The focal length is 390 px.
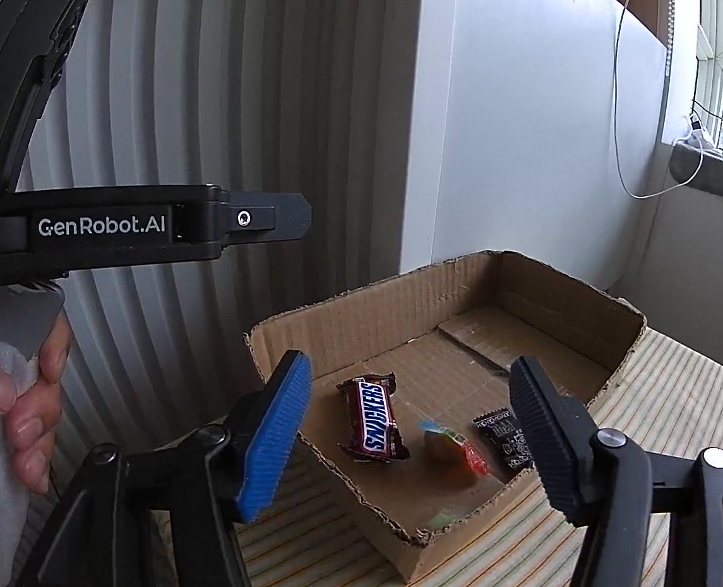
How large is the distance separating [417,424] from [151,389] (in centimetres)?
29.4

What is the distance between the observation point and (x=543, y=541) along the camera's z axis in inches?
6.32

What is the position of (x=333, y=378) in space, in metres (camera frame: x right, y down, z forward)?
(-0.021, 0.061, 0.277)

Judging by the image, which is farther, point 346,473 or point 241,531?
point 346,473

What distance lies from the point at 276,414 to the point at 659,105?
2.632 ft

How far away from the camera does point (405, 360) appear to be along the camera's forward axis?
300 mm

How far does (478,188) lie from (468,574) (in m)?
0.291

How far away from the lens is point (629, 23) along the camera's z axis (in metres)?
0.348

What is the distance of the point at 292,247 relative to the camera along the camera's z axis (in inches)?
15.30

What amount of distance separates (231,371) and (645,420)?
1.341 feet

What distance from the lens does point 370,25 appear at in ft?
0.801

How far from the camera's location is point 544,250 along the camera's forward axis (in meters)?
0.437

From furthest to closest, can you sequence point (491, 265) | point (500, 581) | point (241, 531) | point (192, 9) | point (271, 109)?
point (491, 265)
point (271, 109)
point (192, 9)
point (241, 531)
point (500, 581)

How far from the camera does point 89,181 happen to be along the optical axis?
0.255 m

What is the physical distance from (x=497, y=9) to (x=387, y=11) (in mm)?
98

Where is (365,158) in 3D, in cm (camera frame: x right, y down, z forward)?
(0.2, -10.6, 29.5)

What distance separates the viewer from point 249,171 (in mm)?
329

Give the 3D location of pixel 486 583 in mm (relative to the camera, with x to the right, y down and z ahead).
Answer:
(55, 145, 145)

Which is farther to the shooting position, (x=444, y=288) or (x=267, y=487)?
(x=444, y=288)

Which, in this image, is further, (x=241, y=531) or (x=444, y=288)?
(x=444, y=288)

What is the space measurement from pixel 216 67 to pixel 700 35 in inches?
47.90

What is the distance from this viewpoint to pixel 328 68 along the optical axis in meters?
0.308

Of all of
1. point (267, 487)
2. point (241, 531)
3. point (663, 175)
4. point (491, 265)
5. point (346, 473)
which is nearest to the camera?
point (267, 487)
